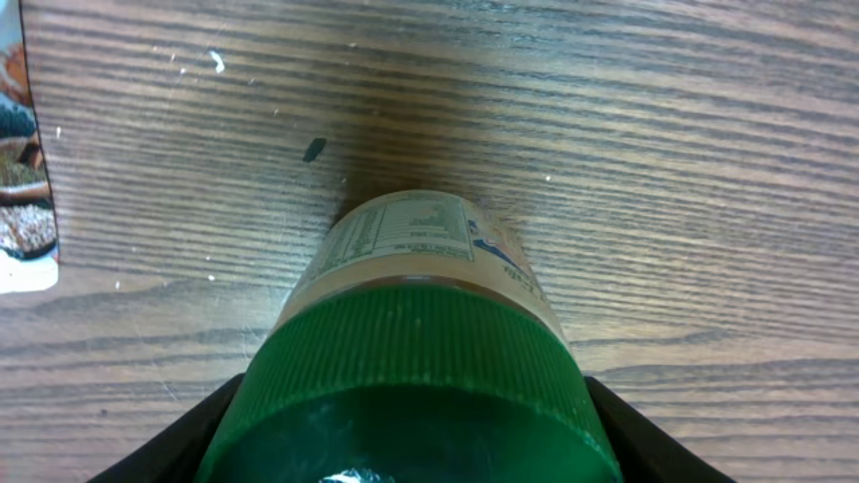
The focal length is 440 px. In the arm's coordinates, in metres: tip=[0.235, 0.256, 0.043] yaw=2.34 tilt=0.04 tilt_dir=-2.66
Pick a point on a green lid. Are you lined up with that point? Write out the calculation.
Green lid: at (412, 384)
Where the gripper would land: (424, 286)
Offset right in the picture ~ -0.002 m
Offset up in the picture ~ 0.027 m, ignoring height (the point only appears below the landing spot because of the viewpoint)
Picture right, in the arm's axes = (cos(yaw), sin(yaw)) = (cos(2.34), sin(2.34)) = (-0.696, 0.718)
Picture up, in the arm's axes = (-sin(yaw), cos(yaw)) = (-0.718, -0.696)
Move = offset right * picture right + offset up * picture up = -0.002 * (-0.696, 0.718) + 0.027 * (-0.718, -0.696) = (-0.018, -0.020) m
Goal = tip + move = (0.235, 0.256) + (-0.018, -0.020) = (0.217, 0.236) m
Length of the move = sqrt((-0.018)**2 + (-0.020)**2) = 0.027 m
Lined up (within 0.02 m)? 0.027 >= 0.02, so no
